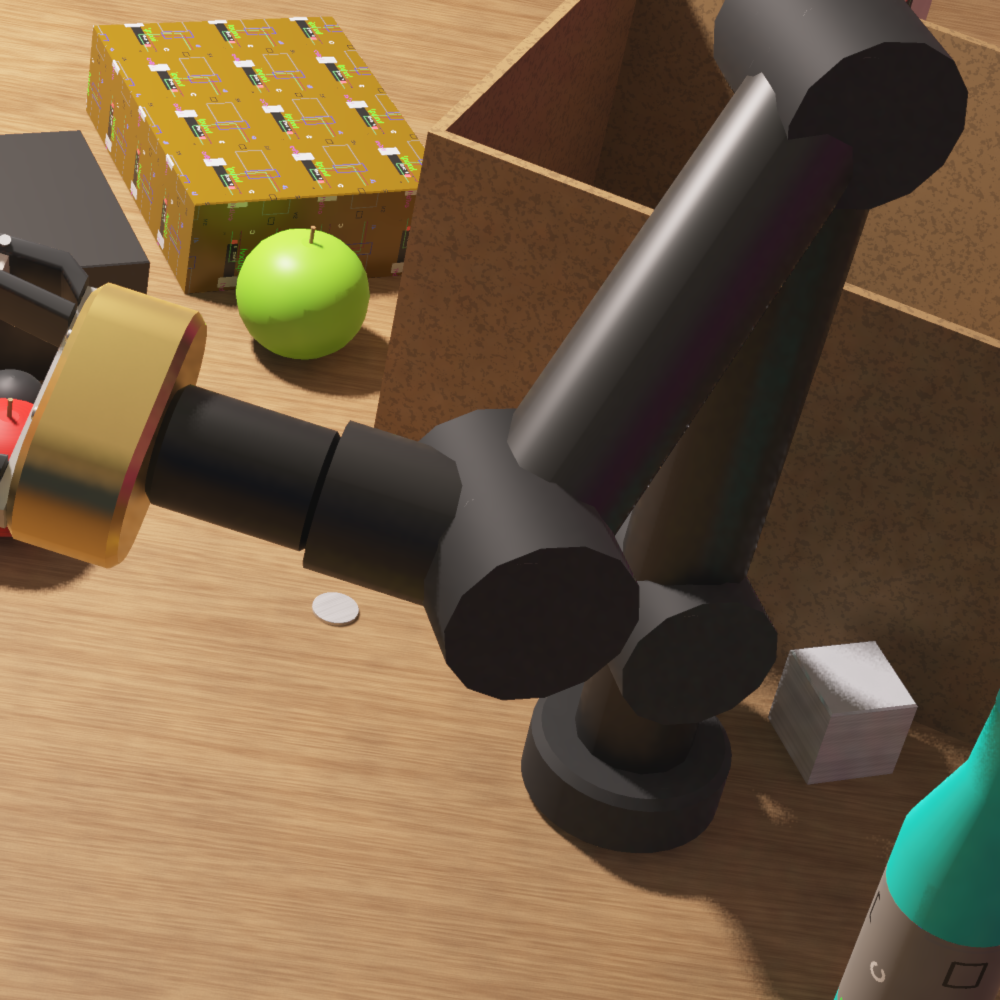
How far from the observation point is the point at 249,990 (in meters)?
1.041

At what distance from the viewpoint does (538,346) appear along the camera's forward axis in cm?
122.5

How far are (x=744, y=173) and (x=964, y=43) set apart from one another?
1.668ft

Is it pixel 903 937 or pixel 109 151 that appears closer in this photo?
pixel 903 937

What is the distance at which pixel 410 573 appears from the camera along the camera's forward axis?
87.8 cm

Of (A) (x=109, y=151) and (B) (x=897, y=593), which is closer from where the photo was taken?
(B) (x=897, y=593)

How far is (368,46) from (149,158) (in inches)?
11.47

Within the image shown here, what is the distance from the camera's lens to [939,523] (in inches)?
46.69

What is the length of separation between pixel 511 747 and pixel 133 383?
372 mm

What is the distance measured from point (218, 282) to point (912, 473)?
0.456 meters

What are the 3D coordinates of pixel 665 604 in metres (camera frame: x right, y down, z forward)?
(0.071, 0.045, 1.062)

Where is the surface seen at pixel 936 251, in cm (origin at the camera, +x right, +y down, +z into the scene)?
(25.3, -14.4, 144.4)

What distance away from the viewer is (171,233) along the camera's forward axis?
1442 mm

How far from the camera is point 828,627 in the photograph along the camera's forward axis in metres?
1.244

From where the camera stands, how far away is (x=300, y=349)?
1375 millimetres

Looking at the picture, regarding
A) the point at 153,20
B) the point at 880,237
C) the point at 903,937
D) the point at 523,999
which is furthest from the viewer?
the point at 153,20

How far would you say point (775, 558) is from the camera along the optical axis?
1.235 m
